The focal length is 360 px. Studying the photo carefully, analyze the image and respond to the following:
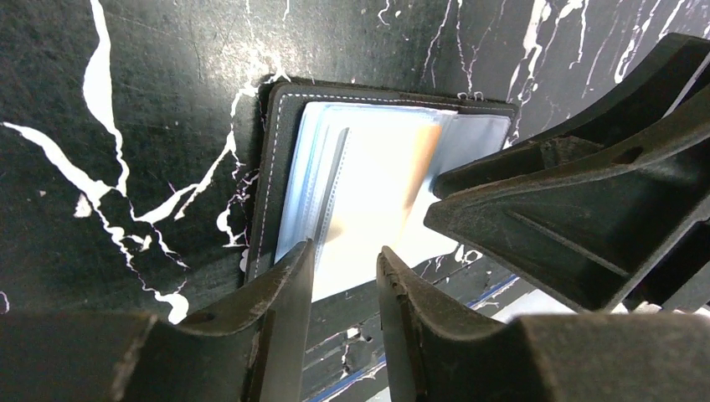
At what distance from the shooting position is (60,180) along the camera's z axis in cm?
10.1

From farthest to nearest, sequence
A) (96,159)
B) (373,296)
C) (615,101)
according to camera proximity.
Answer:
(373,296) > (615,101) > (96,159)

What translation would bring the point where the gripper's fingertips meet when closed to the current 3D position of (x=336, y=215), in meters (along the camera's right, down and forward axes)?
(-0.003, -0.013, 0.014)

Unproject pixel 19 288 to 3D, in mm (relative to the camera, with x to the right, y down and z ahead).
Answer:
(-101, 26, 109)

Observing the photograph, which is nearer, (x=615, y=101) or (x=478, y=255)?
(x=615, y=101)

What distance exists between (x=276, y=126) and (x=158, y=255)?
6.3cm

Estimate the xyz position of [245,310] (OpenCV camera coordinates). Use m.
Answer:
(-0.022, 0.022, 0.077)

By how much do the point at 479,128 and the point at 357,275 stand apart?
102mm

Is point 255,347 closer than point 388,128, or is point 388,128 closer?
point 255,347

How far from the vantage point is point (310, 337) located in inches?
8.68

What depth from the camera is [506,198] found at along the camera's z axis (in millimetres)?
148

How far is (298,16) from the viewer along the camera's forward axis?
115 mm

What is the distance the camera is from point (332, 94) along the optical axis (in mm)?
133

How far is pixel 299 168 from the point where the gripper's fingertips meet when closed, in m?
0.04

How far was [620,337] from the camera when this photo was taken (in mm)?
32

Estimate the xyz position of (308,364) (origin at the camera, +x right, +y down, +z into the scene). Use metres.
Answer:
(-0.027, 0.107, 0.241)

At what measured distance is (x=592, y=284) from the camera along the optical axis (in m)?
0.15

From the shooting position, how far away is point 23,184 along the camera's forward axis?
96mm

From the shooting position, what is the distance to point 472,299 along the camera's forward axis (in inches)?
13.88

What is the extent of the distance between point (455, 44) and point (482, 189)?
0.07 metres

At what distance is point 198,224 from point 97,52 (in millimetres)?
63

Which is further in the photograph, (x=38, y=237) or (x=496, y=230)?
(x=496, y=230)

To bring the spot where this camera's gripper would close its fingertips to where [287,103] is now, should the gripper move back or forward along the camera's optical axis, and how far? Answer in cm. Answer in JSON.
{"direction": "back", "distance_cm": 2.6}

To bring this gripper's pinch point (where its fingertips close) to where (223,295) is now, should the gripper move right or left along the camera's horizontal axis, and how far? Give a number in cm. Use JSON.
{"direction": "left", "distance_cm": 5.3}

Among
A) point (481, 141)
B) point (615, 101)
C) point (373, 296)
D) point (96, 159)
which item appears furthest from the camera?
point (373, 296)

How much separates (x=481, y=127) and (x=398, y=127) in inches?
2.48

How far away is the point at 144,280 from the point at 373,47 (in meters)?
0.12
